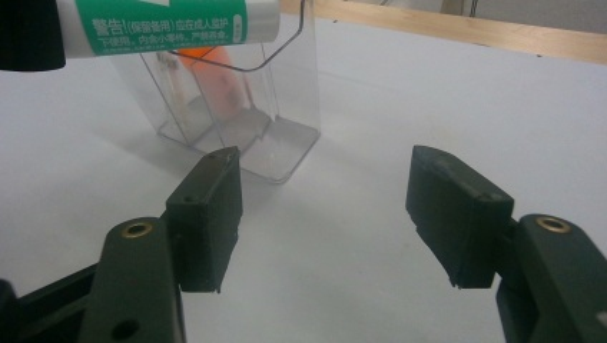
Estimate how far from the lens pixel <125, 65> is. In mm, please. It's roughly 197mm from the lens.
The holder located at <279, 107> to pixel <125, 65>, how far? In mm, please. 110mm
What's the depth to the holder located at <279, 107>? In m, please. About 0.168m.
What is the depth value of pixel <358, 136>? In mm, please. Its depth is about 232mm.
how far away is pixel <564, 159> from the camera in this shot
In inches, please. It's about 7.9in away.
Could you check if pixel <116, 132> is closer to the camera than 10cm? No
